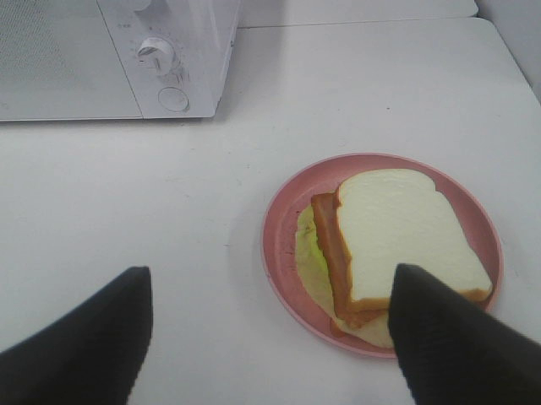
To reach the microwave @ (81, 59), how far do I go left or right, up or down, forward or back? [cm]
20.3 centimetres to the left, then 3.5 centimetres up, then 39.9 centimetres forward
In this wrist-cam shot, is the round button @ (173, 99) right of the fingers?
nope
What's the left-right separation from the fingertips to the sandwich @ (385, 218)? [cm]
10.3 centimetres to the right
